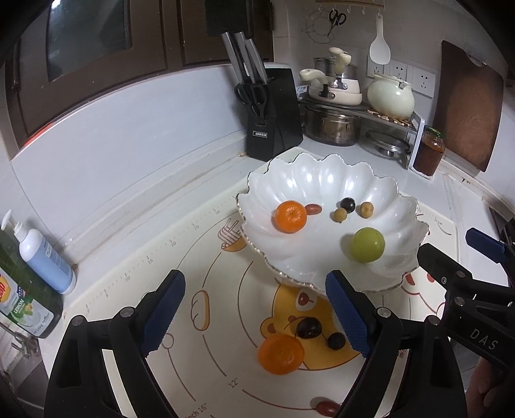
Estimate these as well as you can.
the tangerine located at (290, 216) grasp width: 4.9 cm
the green round fruit located at (367, 244) vs the white scalloped bowl located at (322, 173) farther: the white scalloped bowl
the black knife block located at (273, 113) vs the cartoon-bear mat located at (205, 279) farther: the black knife block
the dark grape located at (347, 204) depth value: 31.2 cm
